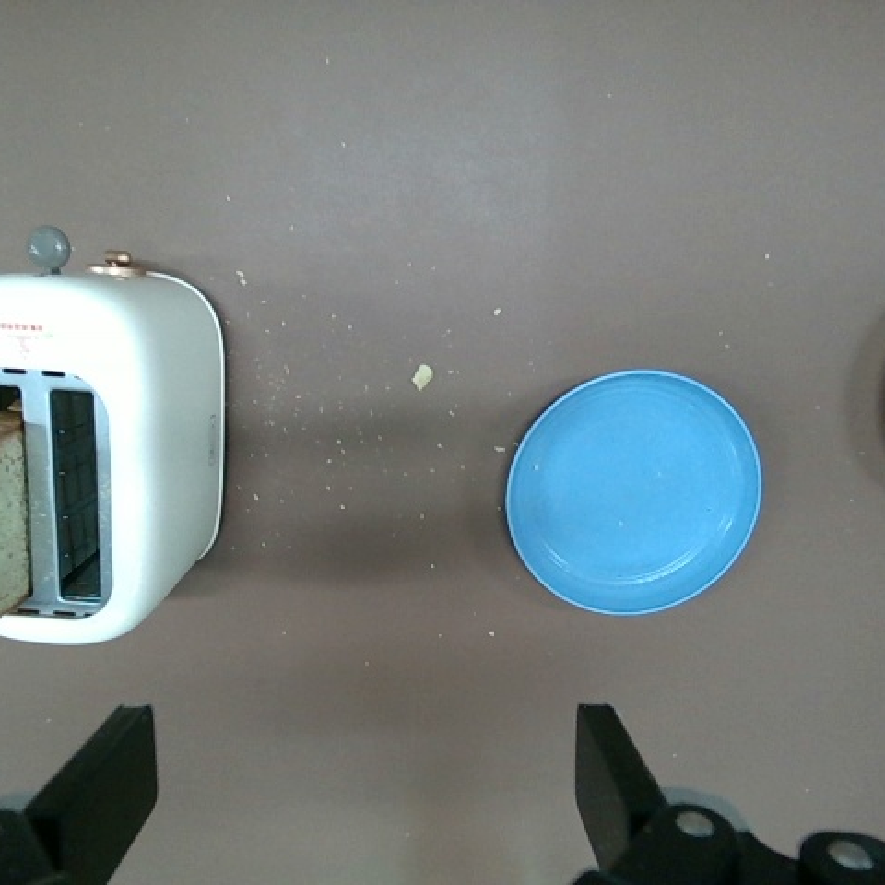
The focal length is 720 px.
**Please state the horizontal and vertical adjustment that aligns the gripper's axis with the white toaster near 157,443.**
Left by 5.6 inches; up by 1.7 inches

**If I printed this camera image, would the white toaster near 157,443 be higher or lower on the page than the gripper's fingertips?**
Higher

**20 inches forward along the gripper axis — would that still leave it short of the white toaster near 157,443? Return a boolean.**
False

